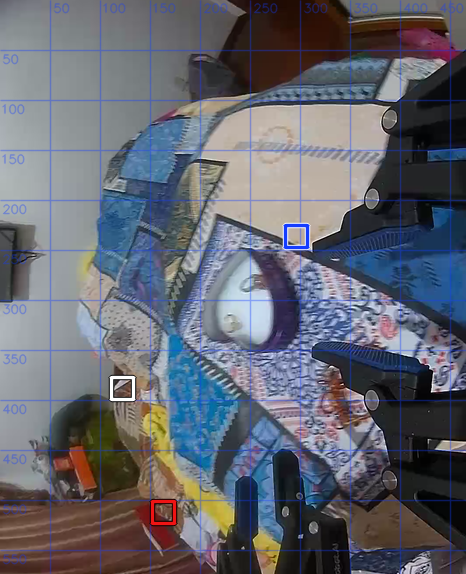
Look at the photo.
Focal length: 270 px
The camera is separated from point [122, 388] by 1050 mm.
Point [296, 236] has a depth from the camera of 247 mm.
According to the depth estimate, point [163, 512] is 771 mm from the camera.
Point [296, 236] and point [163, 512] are 1121 mm apart.
